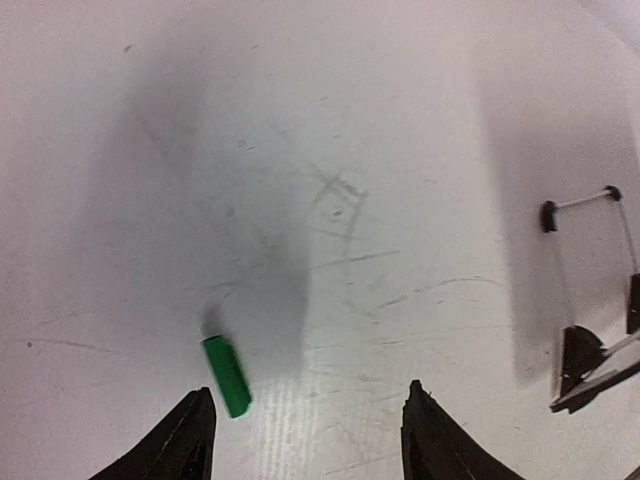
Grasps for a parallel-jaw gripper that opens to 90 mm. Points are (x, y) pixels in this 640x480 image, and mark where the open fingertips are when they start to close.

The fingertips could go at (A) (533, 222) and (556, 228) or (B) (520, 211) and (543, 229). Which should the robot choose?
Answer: A

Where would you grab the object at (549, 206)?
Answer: [[533, 209], [557, 221]]

